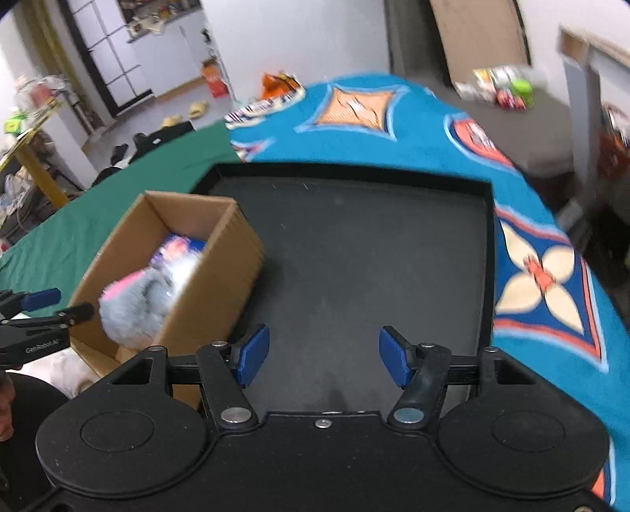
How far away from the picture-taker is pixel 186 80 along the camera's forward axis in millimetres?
2102

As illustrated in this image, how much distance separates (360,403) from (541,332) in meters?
0.194

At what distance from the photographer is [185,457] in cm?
4.0

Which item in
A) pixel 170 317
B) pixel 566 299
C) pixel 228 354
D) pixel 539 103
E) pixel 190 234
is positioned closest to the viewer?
pixel 228 354

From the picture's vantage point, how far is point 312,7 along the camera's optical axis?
3.552ft

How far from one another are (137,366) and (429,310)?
25.4 cm

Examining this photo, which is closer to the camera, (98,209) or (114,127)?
(98,209)

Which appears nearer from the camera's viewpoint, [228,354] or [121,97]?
[228,354]

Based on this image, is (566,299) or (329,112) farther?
(329,112)

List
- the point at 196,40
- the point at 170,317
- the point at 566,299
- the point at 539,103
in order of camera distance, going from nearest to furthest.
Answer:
the point at 170,317
the point at 566,299
the point at 539,103
the point at 196,40

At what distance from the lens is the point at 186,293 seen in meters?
0.214

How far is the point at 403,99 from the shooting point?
0.499 meters

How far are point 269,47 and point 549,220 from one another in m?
1.519

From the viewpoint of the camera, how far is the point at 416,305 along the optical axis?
0.275 metres

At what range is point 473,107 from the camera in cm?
52.5

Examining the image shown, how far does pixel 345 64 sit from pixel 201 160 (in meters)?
1.303

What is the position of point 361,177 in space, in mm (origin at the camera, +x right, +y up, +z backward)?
(49, 106, -370)

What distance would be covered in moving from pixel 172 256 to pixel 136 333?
0.119 metres

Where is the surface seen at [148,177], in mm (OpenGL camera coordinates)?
(-382, 179, -540)

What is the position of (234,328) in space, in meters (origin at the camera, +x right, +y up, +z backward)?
(-0.096, -0.074, -0.298)

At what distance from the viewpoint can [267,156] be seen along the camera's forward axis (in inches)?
18.80

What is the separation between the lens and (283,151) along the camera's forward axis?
18.81 inches

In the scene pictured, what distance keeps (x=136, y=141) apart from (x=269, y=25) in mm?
1202
